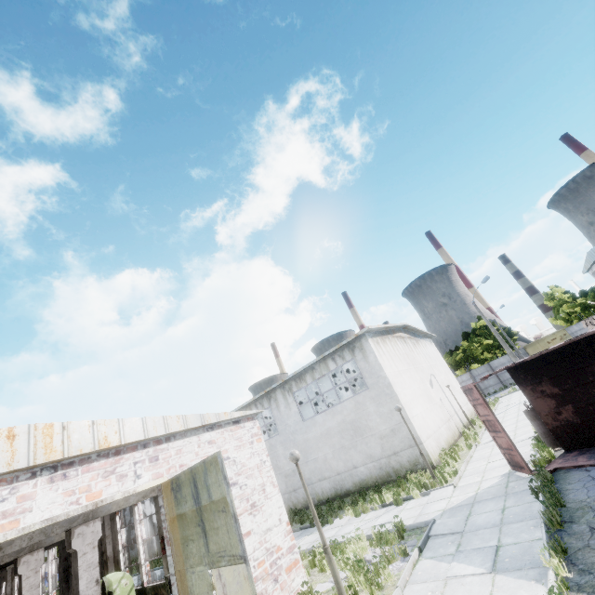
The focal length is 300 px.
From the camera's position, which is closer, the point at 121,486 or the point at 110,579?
the point at 121,486

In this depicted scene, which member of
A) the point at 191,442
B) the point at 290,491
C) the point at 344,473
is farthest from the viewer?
the point at 290,491

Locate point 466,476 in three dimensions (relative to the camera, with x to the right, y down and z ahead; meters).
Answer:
(6.91, 7.33, 12.19)

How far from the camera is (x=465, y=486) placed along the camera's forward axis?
36.4 feet

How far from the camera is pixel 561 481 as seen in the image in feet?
27.2

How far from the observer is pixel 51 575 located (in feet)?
60.8

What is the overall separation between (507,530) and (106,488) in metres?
9.20

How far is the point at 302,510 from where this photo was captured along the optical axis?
60.0 feet

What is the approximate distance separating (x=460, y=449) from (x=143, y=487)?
1659cm

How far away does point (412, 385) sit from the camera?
64.2 feet

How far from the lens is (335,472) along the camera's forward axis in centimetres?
1858

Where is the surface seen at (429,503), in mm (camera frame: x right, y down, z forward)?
(4905, 7625, 11016)

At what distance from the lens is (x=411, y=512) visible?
1092 centimetres

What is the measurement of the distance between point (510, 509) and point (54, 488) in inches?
426

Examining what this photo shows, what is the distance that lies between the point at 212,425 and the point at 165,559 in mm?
7674

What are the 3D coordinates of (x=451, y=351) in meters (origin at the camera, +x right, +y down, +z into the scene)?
(26.25, 9.28, 50.75)

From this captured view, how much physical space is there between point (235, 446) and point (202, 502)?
3193 mm

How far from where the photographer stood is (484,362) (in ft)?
145

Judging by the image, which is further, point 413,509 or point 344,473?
point 344,473

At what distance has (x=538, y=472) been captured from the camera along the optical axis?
854cm

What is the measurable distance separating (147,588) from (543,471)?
15.4m

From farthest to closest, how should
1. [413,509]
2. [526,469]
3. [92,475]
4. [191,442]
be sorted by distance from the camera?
[413,509], [526,469], [191,442], [92,475]

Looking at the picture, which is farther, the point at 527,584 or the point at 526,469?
the point at 526,469
